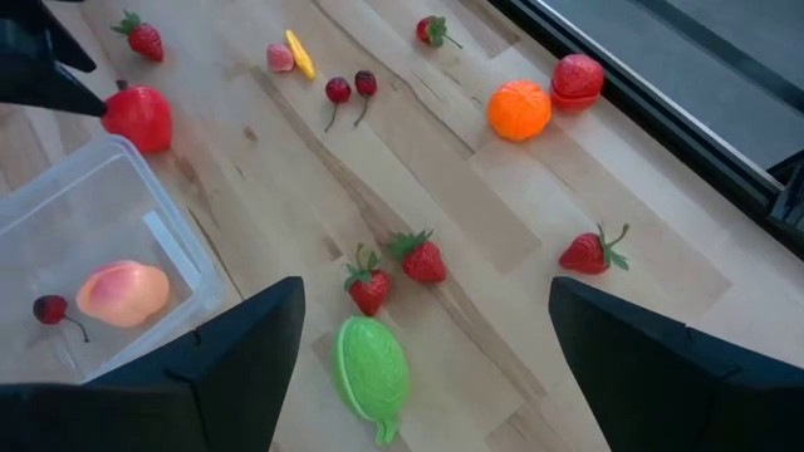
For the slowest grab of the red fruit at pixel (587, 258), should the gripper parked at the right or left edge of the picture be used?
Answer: left
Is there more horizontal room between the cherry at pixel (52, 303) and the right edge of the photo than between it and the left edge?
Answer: yes
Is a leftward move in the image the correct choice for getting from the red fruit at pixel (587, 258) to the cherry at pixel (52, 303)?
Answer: yes
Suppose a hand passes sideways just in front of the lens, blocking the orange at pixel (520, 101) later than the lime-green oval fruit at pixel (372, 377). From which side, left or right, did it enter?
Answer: left
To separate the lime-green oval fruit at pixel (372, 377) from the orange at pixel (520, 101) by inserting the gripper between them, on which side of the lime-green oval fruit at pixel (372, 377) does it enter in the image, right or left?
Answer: right
